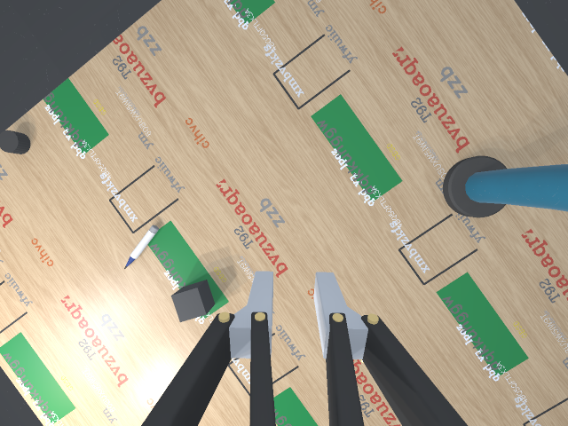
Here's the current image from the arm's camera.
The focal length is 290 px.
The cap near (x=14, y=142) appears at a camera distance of 0.47 meters.
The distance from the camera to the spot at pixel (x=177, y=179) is 0.48 meters.
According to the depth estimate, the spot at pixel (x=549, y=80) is 0.43 meters from the camera.
